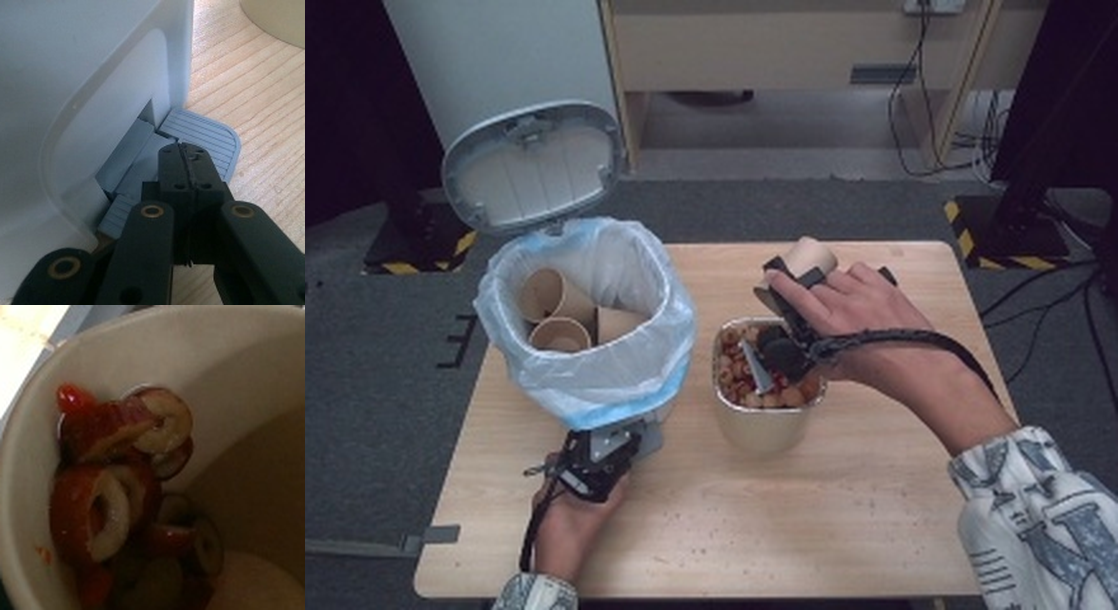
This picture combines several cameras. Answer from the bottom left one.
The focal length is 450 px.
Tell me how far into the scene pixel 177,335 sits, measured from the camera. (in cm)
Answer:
9.7
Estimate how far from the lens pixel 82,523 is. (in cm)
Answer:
8.8
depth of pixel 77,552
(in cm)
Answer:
8.9
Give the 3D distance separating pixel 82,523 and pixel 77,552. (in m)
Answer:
0.006
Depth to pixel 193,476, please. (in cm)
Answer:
13.6
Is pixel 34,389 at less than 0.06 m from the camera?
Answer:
no
